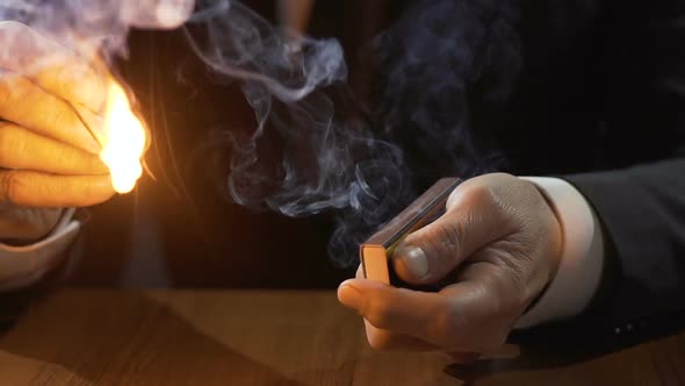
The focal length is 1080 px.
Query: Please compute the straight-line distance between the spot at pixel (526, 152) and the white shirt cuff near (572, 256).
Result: ~8.5 inches.
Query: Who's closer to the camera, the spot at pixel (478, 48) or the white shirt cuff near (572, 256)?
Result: The white shirt cuff near (572, 256).
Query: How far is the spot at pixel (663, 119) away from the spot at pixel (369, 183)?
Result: ~8.2 inches.
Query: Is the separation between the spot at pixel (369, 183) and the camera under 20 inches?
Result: Nope.
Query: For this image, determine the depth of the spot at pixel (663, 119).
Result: ~28.2 inches.
